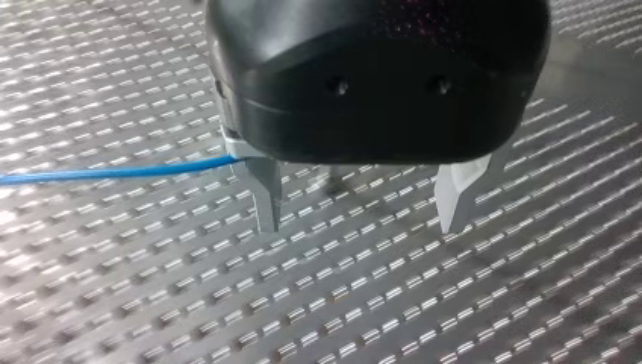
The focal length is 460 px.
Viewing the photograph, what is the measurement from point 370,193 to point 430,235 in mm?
47

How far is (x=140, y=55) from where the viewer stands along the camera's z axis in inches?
14.17

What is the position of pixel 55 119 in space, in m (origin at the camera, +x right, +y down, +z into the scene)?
(-0.178, -0.048, 0.306)

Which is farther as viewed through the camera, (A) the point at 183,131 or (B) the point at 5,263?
(A) the point at 183,131

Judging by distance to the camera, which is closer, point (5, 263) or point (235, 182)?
point (5, 263)

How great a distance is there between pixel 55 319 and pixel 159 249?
59 mm

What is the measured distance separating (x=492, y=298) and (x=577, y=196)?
11.7 cm

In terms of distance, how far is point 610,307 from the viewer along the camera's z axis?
26.9 centimetres

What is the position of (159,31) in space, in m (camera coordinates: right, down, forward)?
(-0.136, -0.133, 0.381)

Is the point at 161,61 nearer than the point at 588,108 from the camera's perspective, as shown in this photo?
Yes

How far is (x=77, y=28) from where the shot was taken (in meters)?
0.368

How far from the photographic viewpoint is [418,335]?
0.244 meters

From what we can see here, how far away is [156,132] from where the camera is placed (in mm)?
310

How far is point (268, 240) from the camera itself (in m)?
0.269

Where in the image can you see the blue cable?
[114,172]

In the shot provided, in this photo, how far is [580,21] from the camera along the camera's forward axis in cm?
49.5

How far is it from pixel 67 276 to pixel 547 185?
308 mm

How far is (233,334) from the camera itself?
0.759ft
